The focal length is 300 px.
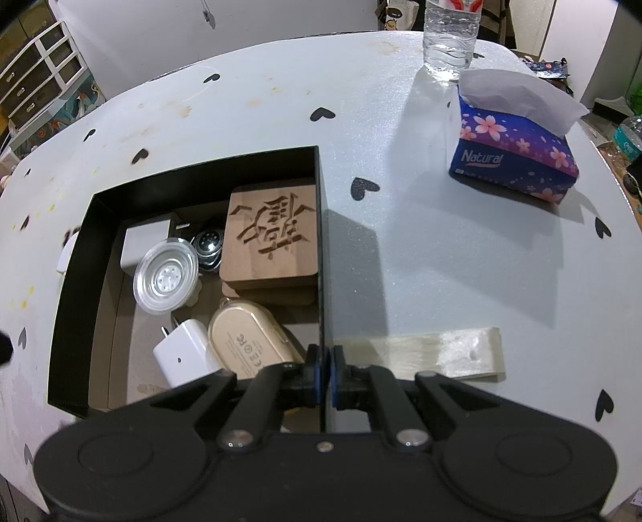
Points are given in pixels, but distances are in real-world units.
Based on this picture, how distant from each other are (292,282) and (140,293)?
0.371 feet

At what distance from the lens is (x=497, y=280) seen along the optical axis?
0.20 metres

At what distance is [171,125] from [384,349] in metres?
0.37

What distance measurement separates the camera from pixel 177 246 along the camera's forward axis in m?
0.20

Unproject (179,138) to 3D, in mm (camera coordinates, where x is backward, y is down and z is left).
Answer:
(-304, -171, 181)

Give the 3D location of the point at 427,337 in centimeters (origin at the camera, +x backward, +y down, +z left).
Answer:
(-19.0, 3.9, -6.7)

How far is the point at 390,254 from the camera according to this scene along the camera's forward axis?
0.22m

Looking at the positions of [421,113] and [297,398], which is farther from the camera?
[421,113]

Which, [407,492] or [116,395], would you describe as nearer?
[407,492]

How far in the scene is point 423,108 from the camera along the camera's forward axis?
0.930 ft

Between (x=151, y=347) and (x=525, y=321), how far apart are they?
0.953 feet

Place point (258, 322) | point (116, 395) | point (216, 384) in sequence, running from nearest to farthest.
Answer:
1. point (216, 384)
2. point (258, 322)
3. point (116, 395)

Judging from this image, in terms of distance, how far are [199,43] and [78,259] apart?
41.24 inches

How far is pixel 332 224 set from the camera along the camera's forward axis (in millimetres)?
233

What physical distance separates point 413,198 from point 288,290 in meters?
0.13

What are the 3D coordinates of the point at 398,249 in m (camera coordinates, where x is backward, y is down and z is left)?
(-0.219, -0.021, -0.053)

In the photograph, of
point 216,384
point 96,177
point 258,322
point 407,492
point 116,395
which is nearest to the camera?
point 407,492

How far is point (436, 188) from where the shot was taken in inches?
9.37

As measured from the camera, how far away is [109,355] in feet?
0.65

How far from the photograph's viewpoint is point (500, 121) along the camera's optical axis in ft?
0.62

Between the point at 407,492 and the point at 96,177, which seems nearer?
the point at 407,492

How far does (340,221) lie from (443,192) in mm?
95

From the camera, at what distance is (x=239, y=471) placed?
44 millimetres
